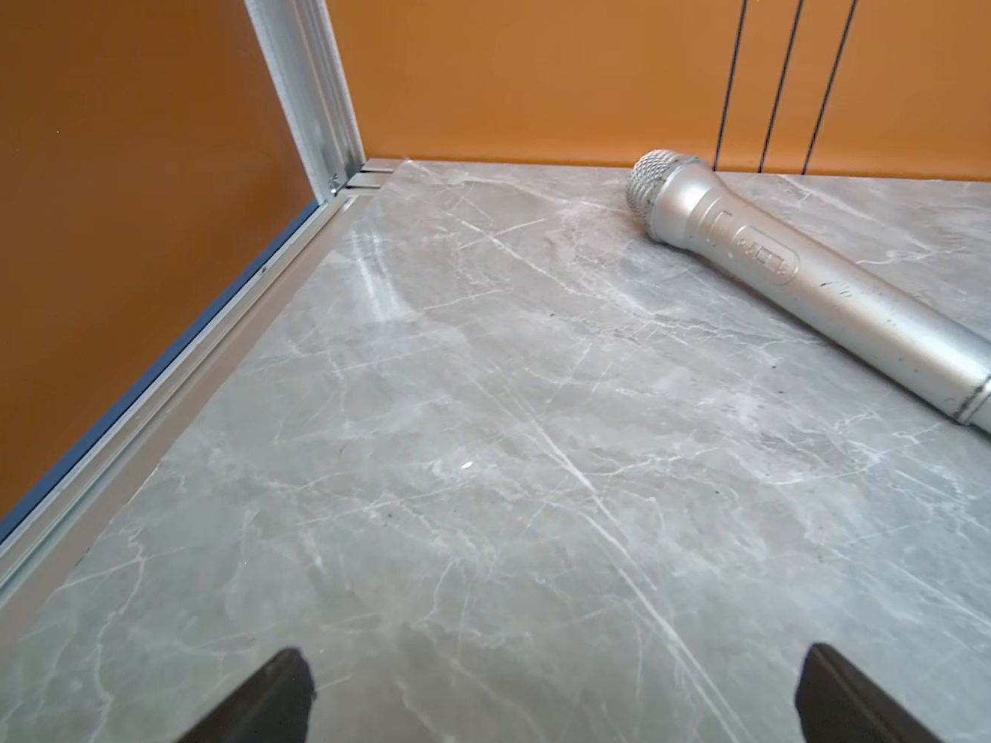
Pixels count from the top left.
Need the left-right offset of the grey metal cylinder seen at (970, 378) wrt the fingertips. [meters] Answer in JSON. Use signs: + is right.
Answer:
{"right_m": 0.165}
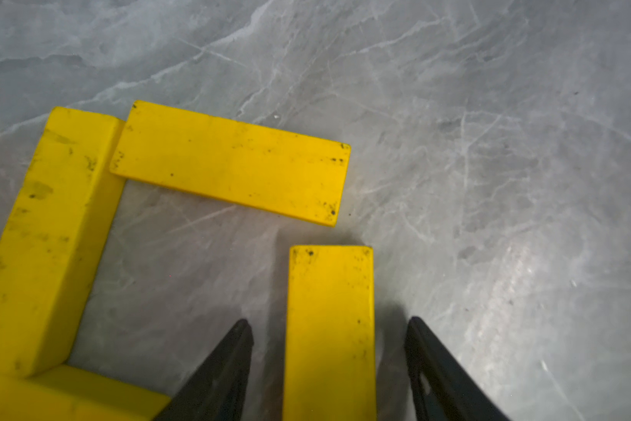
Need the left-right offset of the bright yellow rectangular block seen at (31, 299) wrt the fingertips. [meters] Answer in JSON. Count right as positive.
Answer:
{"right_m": -0.107}
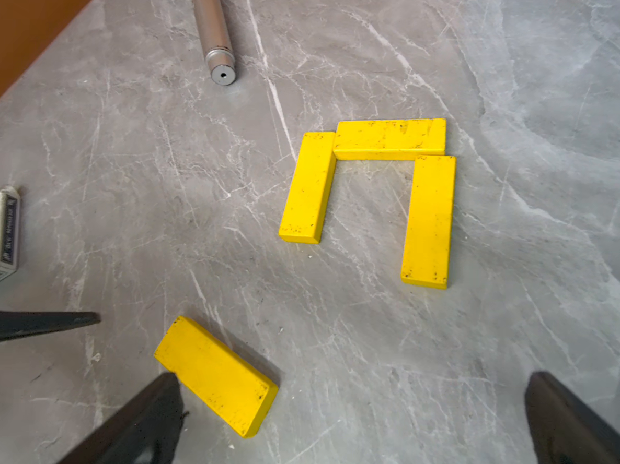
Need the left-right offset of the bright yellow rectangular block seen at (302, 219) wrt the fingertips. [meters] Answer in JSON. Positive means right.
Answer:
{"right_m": -0.040}
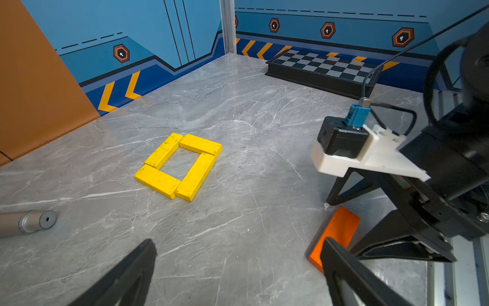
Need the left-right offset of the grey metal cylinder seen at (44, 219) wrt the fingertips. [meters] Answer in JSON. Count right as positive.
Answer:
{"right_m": -0.296}
